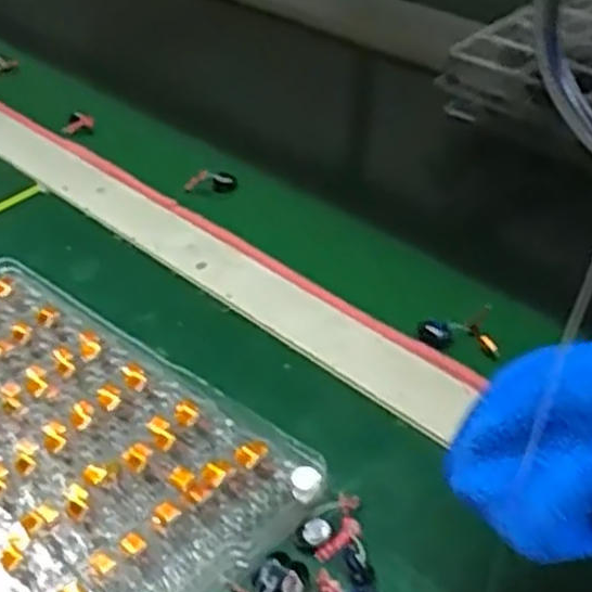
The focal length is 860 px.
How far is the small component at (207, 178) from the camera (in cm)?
62.6
